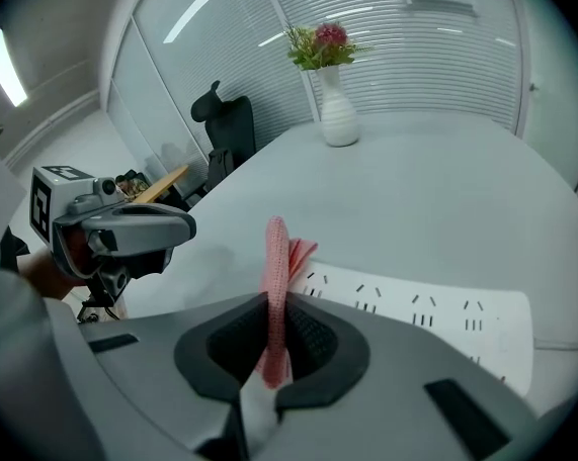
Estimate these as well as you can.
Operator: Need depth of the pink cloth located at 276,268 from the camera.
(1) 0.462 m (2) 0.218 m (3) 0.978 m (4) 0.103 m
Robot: 4
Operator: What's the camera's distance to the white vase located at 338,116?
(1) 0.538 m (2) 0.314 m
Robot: 2
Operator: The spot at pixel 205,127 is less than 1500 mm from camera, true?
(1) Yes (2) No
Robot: 1
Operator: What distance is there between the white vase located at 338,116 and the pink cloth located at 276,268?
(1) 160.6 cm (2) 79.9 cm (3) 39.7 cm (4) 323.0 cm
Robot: 3
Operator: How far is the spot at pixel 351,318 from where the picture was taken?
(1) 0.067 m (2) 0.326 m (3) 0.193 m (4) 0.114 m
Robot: 1
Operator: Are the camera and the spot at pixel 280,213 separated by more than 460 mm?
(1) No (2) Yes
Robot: 1
